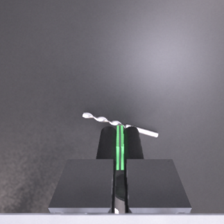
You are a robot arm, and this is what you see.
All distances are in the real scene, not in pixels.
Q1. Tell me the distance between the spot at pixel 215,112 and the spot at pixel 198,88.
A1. 2.3 cm

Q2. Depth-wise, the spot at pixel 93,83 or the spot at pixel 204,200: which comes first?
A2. The spot at pixel 93,83

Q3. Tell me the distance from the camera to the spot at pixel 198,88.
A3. 10.2 cm

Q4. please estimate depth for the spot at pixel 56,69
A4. 9.8 cm

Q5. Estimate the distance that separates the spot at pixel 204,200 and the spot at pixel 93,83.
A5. 14.4 cm

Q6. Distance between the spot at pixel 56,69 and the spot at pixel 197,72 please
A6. 8.4 cm

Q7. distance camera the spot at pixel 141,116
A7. 11.1 cm

